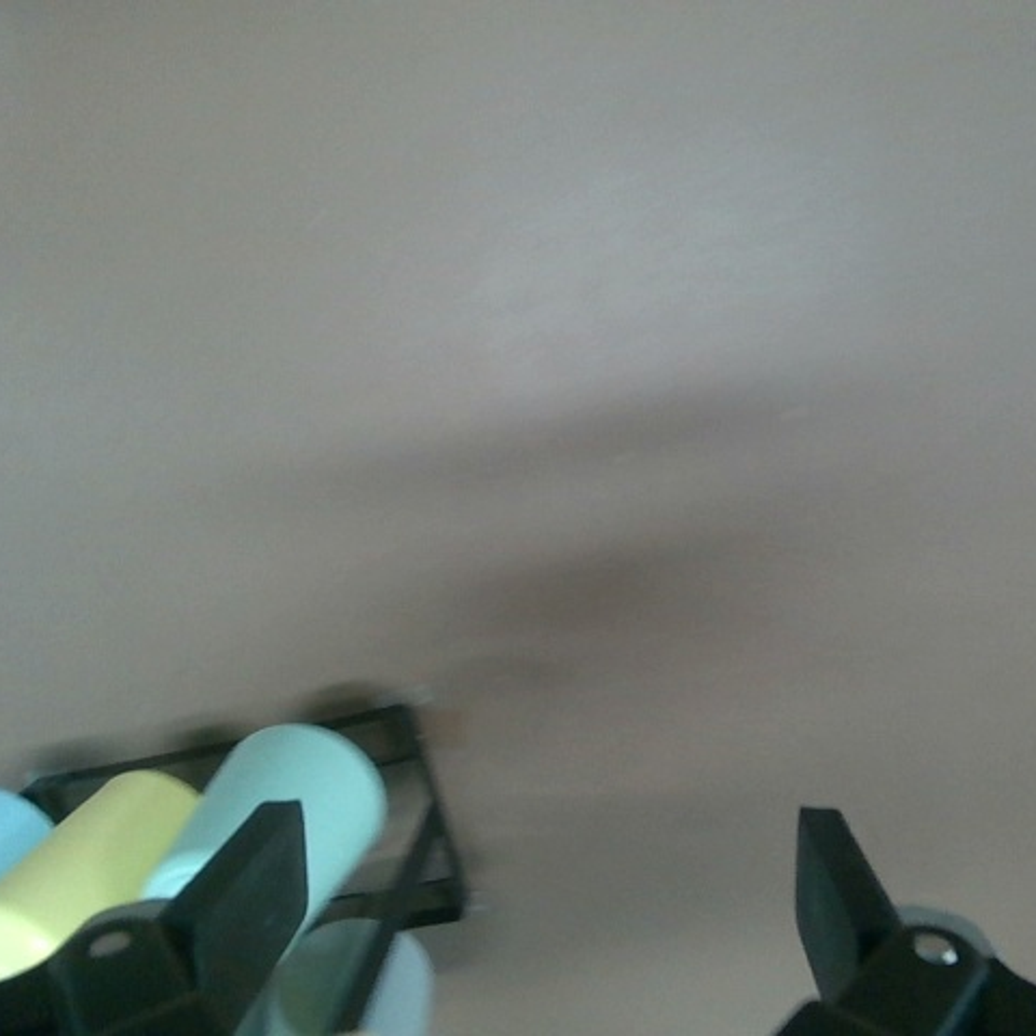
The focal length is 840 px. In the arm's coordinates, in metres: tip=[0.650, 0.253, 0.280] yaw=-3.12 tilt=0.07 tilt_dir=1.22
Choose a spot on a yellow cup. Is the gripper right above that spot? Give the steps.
Yellow cup: at (87, 868)
Spot straight below the gripper: (600, 541)
Offset right in the picture: about -0.206 m
Offset up in the picture: about -0.109 m
Picture right, in the arm's axes = (cos(yaw), sin(yaw)) = (cos(-3.12), sin(-3.12)) = (-1.000, -0.022)
Picture up, in the arm's axes = (-sin(yaw), cos(yaw)) = (0.022, -1.000)
Move = offset right * picture right + offset up * picture up = -0.206 * (-1.000, -0.022) + (-0.109) * (0.022, -1.000) = (0.204, 0.114) m
Target = tip + move = (0.650, 0.253) + (0.204, 0.114) = (0.854, 0.367) m
Distance to move = sqrt(0.204^2 + 0.114^2) = 0.234 m
Lined up (within 0.02 m)? 0.234 >= 0.02, so no
